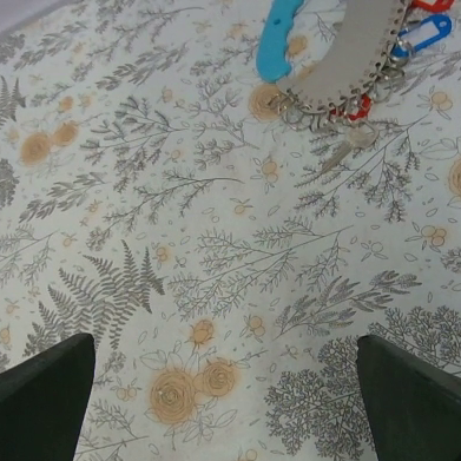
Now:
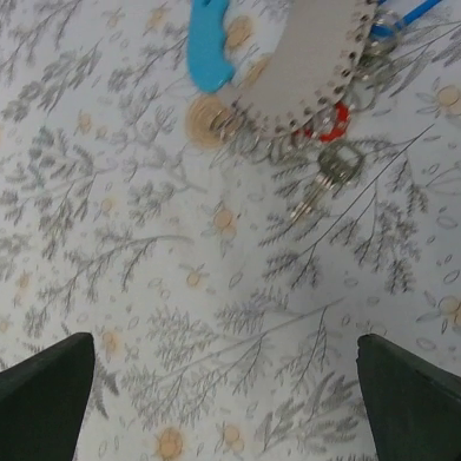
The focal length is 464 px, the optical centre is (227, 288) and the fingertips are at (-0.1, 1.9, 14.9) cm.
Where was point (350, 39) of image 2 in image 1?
[377, 54]
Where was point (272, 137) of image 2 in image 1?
[314, 113]
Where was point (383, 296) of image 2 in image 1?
[383, 224]
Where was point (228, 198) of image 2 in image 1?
[274, 154]
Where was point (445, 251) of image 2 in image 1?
[428, 195]
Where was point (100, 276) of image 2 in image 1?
[162, 205]
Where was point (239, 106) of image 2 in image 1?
[292, 92]
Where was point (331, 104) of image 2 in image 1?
[360, 94]
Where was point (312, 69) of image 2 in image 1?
[349, 70]
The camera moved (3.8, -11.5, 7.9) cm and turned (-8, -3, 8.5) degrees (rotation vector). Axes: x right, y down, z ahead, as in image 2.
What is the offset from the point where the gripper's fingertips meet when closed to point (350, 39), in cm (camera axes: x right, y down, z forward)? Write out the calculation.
Same point in image 1: (377, 54)
Lens distortion: small
Corrected for the turn = (377, 54) rotated by (8, 3, -8.5) degrees = (374, -64)
Disparity in y = -64 − 39 = -103 px
Pixels from centre = -64 − 288 = -352 px
Depth = (focal length × move down − pixels from centre × move ahead) / disparity = (464 × (-11.5) − (-352) × 7.9) / (-103) = (-5336 − (-2780.8)) / (-103) = -2555.2 / (-103) = 24.8 cm
Right of the camera ≈ 6.7 cm
Down from the camera ≈ -13.4 cm
Offset = (right, down, depth) − fingertips = (6.7, -13.4, 24.8) − (-0.1, 1.9, 14.9) = (6.8, -15.3, 9.9) cm
Between the fingers? no
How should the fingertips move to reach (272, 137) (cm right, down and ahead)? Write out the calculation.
Same point in image 1: (314, 113)
Lens distortion: small
Corrected for the turn = (314, 113) rotated by (8, 3, -8.5) degrees = (312, 18)
Disparity in y = 18 − 137 = -119 px
Pixels from centre = 18 − 288 = -270 px
Depth = (focal length × move down − pixels from centre × move ahead) / disparity = (464 × (-11.5) − (-270) × 7.9) / (-119) = (-5336 − (-2133)) / (-119) = -3203 / (-119) = 26.9 cm
Right of the camera = (x − centre x) × depth / focal length = (272 − 227) × 26.9 / 464 = 2.6 cm
Down from the camera = (y − centre y) × depth / focal length = (137 − 288) × 26.9 / 464 = -8.8 cm
Offset = (right, down, depth) − fingertips = (2.6, -8.8, 26.9) − (-0.1, 1.9, 14.9) = (2.7, -10.7, 12.0) cm
Between the fingers? no
